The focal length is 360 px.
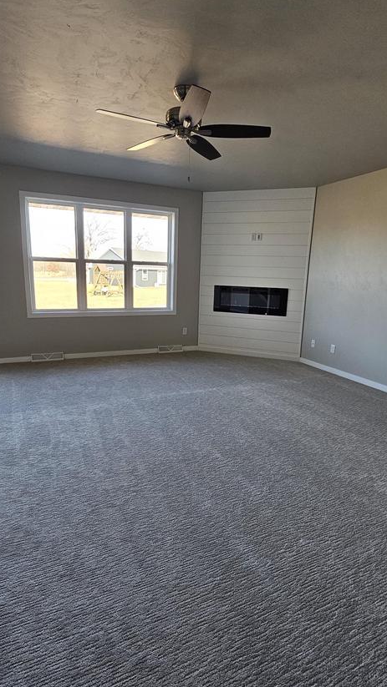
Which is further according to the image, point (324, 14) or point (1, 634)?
point (324, 14)

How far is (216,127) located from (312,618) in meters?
2.99

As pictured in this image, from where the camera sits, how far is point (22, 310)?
16.9 ft

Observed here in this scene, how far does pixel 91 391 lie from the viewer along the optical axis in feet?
13.5

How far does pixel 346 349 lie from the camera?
5.02m

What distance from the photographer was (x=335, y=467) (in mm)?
2656

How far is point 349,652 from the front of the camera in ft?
4.50

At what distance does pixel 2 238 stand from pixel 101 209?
1453mm

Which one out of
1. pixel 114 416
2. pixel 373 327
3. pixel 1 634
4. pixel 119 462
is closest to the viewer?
pixel 1 634

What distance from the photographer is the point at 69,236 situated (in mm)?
5293

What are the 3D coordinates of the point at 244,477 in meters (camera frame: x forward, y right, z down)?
(2.51, 0.36, 0.95)

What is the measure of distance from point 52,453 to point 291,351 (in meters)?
4.25

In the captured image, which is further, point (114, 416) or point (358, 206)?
point (358, 206)

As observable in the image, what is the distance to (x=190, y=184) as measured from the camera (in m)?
5.45

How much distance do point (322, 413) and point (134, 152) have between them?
3523 mm

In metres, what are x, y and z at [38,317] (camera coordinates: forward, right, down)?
(5.26, -2.30, -0.38)

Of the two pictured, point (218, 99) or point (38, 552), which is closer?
point (38, 552)

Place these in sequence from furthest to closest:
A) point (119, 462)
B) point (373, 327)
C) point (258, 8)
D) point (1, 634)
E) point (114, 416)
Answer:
1. point (373, 327)
2. point (114, 416)
3. point (119, 462)
4. point (258, 8)
5. point (1, 634)

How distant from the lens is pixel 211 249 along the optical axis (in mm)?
6069

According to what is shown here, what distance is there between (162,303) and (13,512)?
14.2 feet

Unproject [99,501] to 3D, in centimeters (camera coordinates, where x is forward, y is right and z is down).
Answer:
(222, -59, 99)

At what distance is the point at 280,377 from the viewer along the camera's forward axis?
4.91 metres

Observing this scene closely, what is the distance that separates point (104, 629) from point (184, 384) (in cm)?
311
